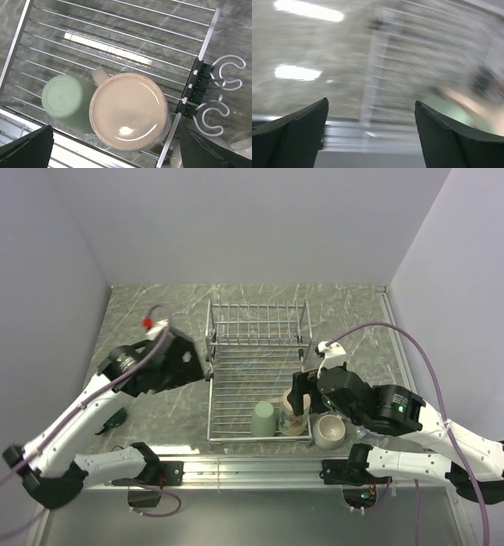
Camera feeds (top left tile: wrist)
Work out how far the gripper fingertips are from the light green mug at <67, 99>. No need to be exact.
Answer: Something like 12 cm.
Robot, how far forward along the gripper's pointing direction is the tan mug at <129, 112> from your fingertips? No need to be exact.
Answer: 5 cm ahead.
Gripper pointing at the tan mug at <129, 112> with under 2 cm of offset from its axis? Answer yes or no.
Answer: no
